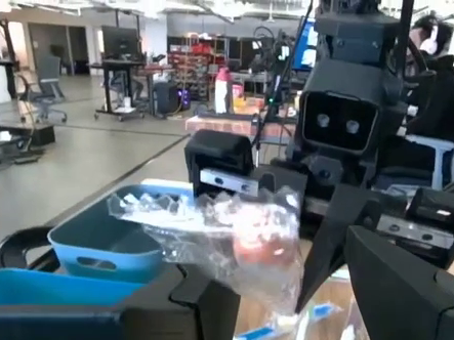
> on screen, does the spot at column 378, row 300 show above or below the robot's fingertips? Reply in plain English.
The spot at column 378, row 300 appears below the robot's fingertips in the shot.
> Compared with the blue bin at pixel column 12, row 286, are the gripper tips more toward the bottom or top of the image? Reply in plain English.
The gripper tips are nearer the top of the image than the blue bin at pixel column 12, row 286.
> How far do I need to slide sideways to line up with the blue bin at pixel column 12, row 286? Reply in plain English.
My estimate is 27.4 cm left.
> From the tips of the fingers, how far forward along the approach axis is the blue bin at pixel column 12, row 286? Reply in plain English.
I'd say 18.8 cm.
